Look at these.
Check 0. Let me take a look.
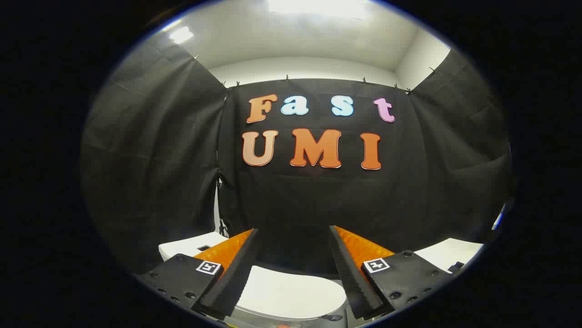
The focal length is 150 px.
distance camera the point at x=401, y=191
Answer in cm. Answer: Roughly 93.8 centimeters
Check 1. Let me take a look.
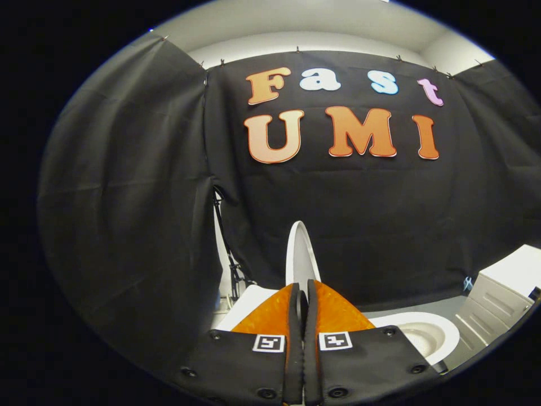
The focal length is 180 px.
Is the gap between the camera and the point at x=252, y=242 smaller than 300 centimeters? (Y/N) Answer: Y
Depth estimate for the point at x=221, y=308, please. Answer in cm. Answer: Roughly 107.6 centimeters
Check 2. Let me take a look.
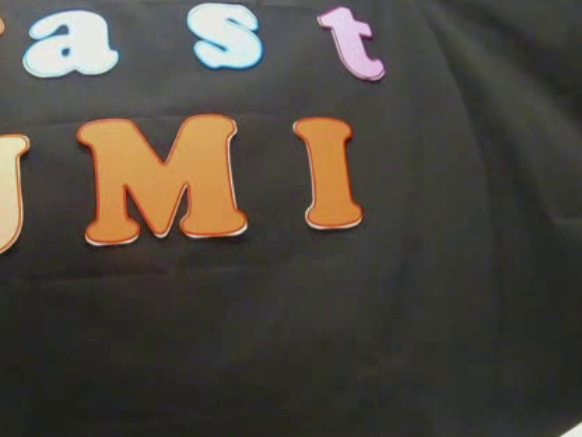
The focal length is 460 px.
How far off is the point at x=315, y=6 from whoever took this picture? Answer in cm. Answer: Roughly 126.3 centimeters
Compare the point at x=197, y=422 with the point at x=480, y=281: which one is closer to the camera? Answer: The point at x=197, y=422
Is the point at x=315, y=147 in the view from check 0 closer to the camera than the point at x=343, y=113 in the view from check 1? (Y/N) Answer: N
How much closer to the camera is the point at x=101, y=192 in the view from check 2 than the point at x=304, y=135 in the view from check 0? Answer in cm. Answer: 14.8 centimeters
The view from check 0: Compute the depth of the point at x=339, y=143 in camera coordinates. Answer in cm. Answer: Roughly 106.5 centimeters
